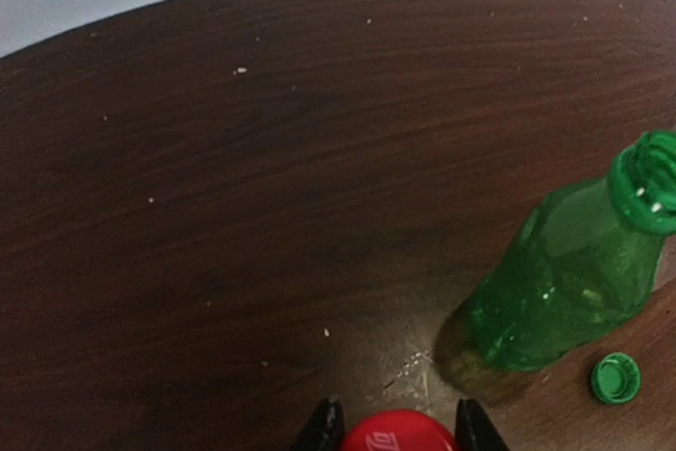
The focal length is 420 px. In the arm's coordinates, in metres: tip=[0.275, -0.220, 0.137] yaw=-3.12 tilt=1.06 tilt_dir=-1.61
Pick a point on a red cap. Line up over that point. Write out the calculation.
Red cap: at (399, 450)
Going straight down, the gripper lands at: (398, 419)
Error right in the image ≈ -0.002 m
Error up in the image ≈ -0.008 m
Image right, in the arm's axes = (cos(yaw), sin(yaw)) = (cos(-3.12), sin(-3.12)) = (-1.000, -0.022)
Image up, in the arm's axes = (-sin(yaw), cos(yaw)) = (0.022, -1.000)
Move = error right × image right + error up × image up = -0.002 × (-1.000, -0.022) + (-0.008) × (0.022, -1.000) = (0.002, 0.008) m
Goal = tip + move = (0.275, -0.220) + (0.002, 0.008) = (0.277, -0.212) m
Length of the move = √(0.002² + 0.008²) = 0.008 m
Lined up before moving (within 0.02 m)? 0.008 < 0.02, so yes
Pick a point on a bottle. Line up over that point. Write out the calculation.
Bottle: at (574, 276)
Going straight down, the gripper lands at: (398, 419)
Error right in the image ≈ 0.062 m
Error up in the image ≈ 0.048 m
Image right, in the arm's axes = (cos(yaw), sin(yaw)) = (cos(-3.12), sin(-3.12)) = (-1.000, -0.022)
Image up, in the arm's axes = (-sin(yaw), cos(yaw)) = (0.022, -1.000)
Move = error right × image right + error up × image up = 0.062 × (-1.000, -0.022) + 0.048 × (0.022, -1.000) = (-0.061, -0.049) m
Goal = tip + move = (0.275, -0.220) + (-0.061, -0.049) = (0.214, -0.269) m
Length of the move = √((-0.061)² + (-0.049)²) = 0.078 m
Lined up before moving (within 0.02 m)? 0.078 ≥ 0.02, so no
